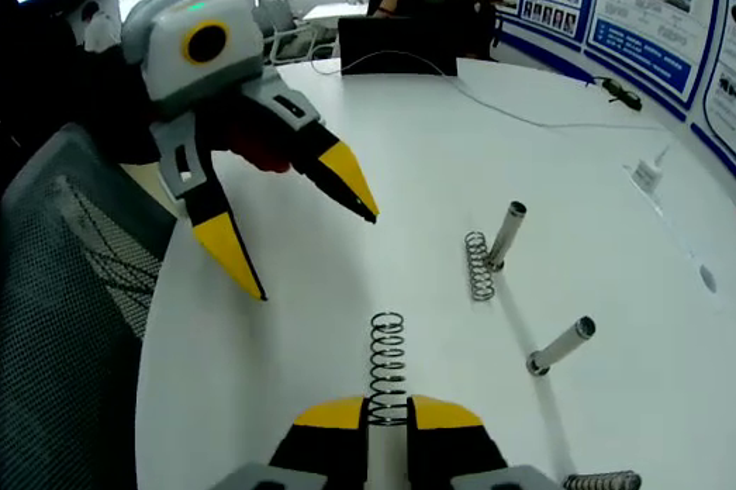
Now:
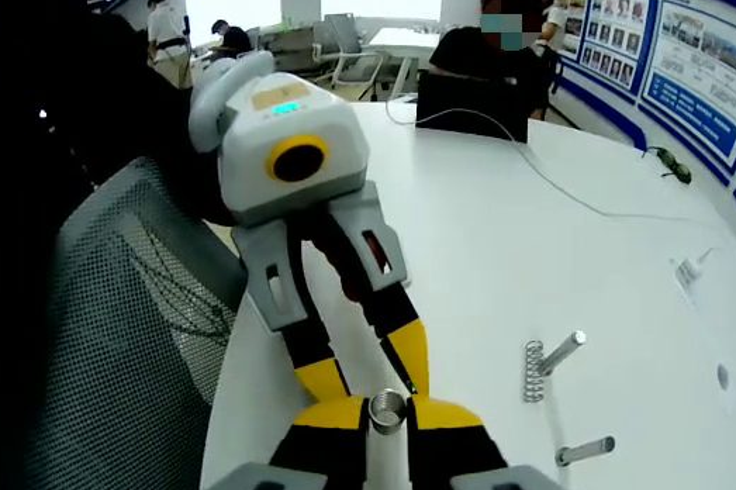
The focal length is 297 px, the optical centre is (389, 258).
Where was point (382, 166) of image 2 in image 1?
hidden
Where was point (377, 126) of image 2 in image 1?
[303, 79]
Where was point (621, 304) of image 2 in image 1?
[574, 202]
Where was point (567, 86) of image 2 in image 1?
[509, 40]
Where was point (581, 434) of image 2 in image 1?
[554, 334]
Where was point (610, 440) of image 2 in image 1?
[586, 320]
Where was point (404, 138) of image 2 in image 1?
[331, 86]
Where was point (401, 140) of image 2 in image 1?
[328, 88]
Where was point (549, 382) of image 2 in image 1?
[500, 277]
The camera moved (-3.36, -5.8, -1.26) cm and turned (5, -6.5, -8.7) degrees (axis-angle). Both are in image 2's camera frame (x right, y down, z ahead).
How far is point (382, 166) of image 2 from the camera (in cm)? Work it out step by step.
Match in image 1: hidden, so can't triangulate
Depth by eye ≈ 42.1 cm
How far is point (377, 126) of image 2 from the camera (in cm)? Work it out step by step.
Match in image 1: (303, 79)
Lens distortion: too large to triangulate
Depth by eye ≈ 53.0 cm
